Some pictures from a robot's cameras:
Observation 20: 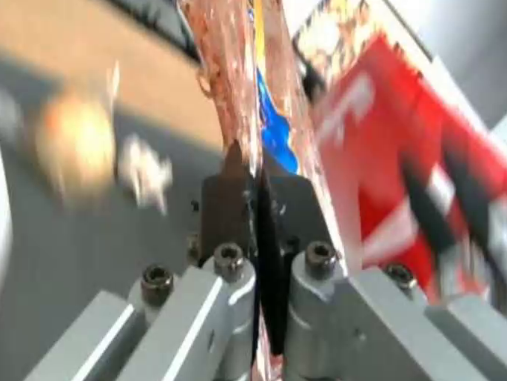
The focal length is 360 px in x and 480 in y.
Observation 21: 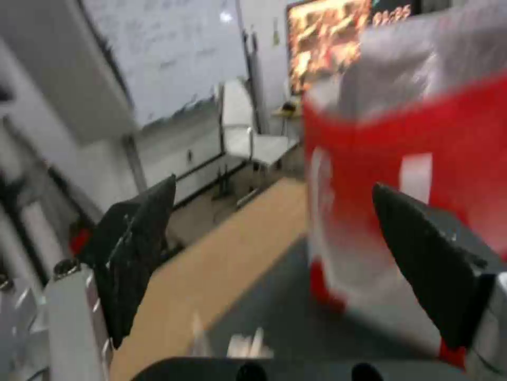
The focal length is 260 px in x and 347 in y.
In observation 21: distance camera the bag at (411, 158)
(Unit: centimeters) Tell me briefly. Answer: Maybe 21.3 cm.
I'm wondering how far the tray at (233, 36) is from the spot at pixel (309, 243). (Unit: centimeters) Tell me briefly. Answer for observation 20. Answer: About 6.5 cm apart.
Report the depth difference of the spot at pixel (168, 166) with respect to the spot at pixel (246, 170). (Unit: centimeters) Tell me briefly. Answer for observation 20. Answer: Around 36.7 cm, I think.
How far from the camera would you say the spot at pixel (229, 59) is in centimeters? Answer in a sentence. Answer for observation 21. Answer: I'd estimate 320.5 cm.
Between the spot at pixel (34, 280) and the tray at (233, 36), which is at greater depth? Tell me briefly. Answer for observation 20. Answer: The spot at pixel (34, 280), I'd say.
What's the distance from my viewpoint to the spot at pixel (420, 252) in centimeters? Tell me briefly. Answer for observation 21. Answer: Maybe 9.1 cm.
